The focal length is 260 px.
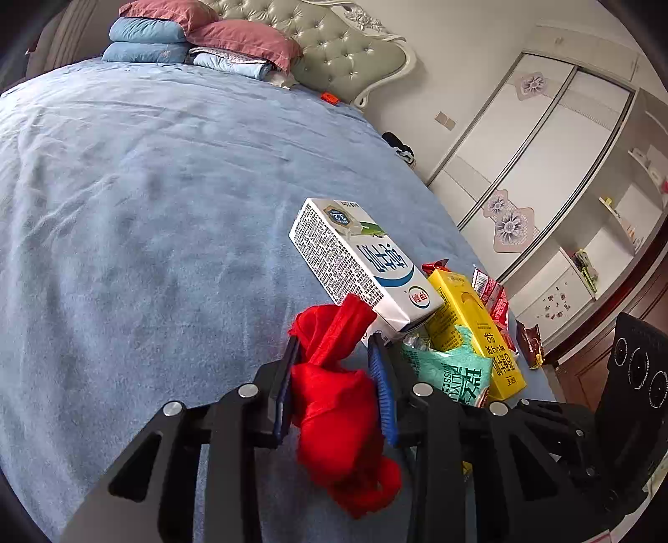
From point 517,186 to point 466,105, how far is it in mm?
898

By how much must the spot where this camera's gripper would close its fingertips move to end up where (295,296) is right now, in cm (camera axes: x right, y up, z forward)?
(-2.4, 2.4, 2.7)

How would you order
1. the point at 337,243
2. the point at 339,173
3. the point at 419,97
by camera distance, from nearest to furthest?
the point at 337,243 → the point at 339,173 → the point at 419,97

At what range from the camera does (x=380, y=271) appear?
0.492 ft

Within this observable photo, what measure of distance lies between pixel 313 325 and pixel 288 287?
5.5 centimetres

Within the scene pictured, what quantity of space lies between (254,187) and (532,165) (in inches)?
70.50

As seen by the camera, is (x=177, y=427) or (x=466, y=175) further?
(x=466, y=175)

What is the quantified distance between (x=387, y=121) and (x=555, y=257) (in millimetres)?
1546

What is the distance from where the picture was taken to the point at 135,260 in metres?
0.11

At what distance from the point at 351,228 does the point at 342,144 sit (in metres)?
0.45

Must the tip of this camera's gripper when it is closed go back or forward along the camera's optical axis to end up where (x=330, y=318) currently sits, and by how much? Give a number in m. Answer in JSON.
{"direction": "back", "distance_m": 0.021}

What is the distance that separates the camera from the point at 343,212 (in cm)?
18.3

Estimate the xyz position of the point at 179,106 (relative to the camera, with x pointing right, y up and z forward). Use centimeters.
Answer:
(-26.9, 29.7, 30.6)

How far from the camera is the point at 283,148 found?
0.34 meters

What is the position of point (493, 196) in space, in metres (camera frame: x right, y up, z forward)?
(1.095, 0.575, 1.475)

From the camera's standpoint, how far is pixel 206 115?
32.1cm

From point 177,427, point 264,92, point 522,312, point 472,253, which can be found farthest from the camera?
point 522,312

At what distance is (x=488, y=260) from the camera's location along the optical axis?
144.6 centimetres

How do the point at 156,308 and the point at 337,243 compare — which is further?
the point at 337,243

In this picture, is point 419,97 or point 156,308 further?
point 419,97

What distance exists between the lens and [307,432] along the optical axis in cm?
7.6

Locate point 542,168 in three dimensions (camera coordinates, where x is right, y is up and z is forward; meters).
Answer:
(1.306, 0.695, 1.106)

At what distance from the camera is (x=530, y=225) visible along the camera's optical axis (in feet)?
3.88

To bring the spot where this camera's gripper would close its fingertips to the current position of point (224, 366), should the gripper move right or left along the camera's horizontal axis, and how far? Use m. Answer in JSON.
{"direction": "left", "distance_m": 0.051}

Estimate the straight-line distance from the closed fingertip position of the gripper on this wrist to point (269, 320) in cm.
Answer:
3.8

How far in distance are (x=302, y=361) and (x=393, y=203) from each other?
0.35 metres

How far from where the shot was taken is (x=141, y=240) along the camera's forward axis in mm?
125
